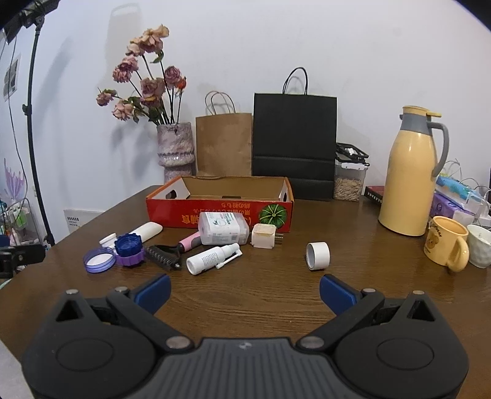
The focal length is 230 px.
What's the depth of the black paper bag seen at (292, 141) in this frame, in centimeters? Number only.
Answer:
65
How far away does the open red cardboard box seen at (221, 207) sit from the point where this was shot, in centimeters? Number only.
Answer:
48
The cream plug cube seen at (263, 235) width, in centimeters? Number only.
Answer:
4
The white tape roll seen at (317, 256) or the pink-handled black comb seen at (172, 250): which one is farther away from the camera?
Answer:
pink-handled black comb
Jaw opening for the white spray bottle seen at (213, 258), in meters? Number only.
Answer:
0.03
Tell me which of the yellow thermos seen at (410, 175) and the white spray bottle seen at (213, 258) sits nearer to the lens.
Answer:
white spray bottle
